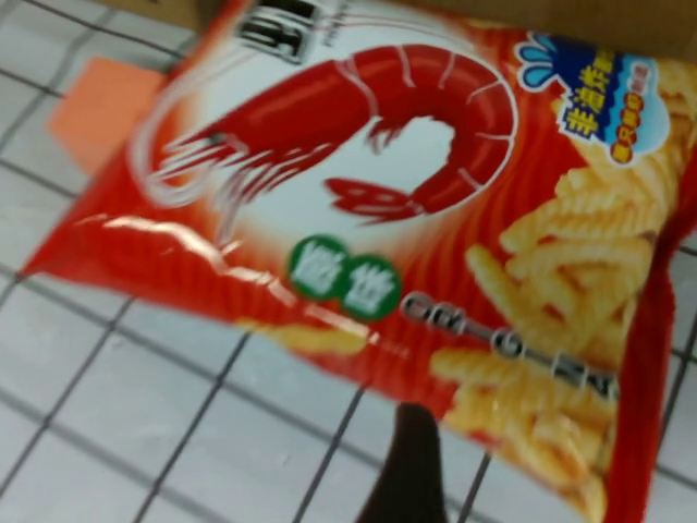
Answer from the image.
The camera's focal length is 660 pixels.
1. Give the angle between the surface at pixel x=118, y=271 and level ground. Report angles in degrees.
54°
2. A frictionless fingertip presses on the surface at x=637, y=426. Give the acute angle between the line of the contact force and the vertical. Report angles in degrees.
28°
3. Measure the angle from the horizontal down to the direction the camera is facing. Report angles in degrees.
66°
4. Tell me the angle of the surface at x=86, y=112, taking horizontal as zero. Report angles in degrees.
12°
